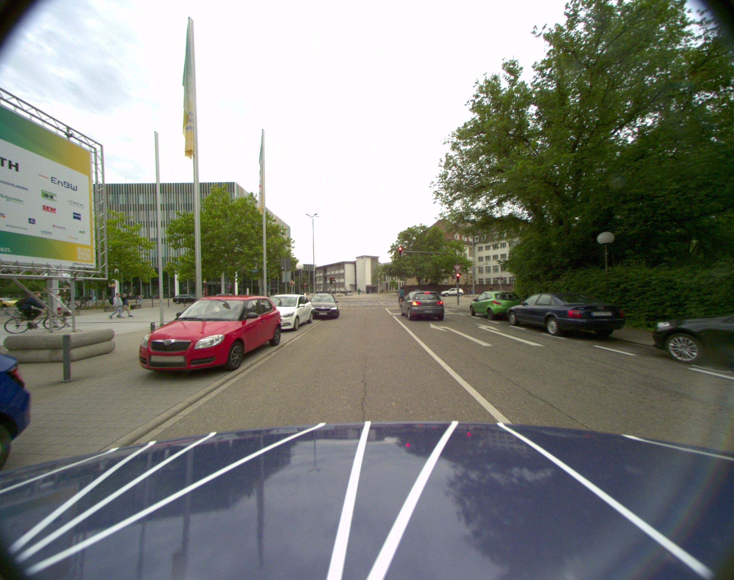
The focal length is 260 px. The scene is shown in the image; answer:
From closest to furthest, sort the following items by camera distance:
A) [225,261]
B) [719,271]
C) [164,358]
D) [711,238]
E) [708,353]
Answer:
[164,358]
[708,353]
[719,271]
[711,238]
[225,261]

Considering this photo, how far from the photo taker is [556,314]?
27.0 ft

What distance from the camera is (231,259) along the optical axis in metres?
28.1

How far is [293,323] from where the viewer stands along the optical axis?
1017 centimetres

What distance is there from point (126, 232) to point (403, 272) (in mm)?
49520

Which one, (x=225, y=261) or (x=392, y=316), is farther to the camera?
(x=225, y=261)

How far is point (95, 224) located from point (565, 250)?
1826cm

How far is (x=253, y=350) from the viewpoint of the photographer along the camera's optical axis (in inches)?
240

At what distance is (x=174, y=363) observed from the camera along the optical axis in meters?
4.35

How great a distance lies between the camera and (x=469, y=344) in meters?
7.65

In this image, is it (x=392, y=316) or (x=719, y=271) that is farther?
(x=392, y=316)

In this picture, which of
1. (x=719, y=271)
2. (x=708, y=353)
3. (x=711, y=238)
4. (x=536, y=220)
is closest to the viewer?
(x=708, y=353)

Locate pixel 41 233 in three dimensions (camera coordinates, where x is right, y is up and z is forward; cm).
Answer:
(-701, 127, 552)

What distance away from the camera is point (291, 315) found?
33.7 feet

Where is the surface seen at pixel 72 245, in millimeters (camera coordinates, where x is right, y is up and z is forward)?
(-7038, 1110, 6122)

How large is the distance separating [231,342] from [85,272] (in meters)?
4.75

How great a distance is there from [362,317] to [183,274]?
16306mm

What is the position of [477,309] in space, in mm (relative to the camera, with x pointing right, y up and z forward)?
(6281, -972, 14891)

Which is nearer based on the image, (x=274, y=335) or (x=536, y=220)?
(x=274, y=335)

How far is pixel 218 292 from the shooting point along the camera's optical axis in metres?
70.3

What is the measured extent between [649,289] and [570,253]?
202 inches

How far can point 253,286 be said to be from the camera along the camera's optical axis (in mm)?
75111

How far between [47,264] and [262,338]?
4.77 m
